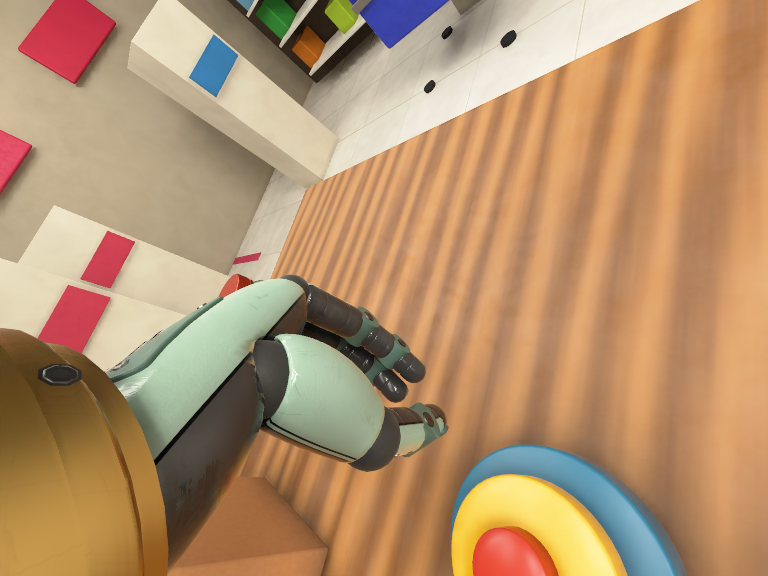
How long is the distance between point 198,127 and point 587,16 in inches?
163.96

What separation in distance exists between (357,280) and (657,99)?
1.303 ft

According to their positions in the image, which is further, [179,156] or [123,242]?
[179,156]

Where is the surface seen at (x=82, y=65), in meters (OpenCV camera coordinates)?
(-3.027, -2.234, 3.259)

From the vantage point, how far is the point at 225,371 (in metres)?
0.064

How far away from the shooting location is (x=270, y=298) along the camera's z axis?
93mm

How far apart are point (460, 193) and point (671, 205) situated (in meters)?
0.221

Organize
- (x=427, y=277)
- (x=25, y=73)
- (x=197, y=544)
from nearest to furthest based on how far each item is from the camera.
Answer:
1. (x=197, y=544)
2. (x=427, y=277)
3. (x=25, y=73)

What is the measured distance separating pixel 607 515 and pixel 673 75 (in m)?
0.358

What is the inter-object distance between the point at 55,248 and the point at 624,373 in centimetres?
355.2

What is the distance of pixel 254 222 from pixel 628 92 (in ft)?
14.890

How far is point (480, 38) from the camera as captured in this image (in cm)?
214.7

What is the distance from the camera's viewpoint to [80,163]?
3316 millimetres

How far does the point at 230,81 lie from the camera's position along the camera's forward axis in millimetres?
2599

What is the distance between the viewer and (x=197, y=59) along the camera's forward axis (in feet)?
8.019

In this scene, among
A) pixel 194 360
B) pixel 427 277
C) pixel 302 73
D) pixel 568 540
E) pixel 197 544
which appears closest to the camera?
pixel 194 360

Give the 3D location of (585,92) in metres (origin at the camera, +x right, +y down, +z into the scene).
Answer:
(0.216, -0.209, 0.347)

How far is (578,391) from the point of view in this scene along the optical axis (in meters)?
0.246

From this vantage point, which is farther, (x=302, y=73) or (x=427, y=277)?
(x=302, y=73)

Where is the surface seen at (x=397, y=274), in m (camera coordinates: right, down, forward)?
(0.019, -0.019, 0.452)

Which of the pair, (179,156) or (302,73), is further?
(302,73)

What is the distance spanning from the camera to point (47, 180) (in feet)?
10.366

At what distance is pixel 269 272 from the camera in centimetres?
322.5
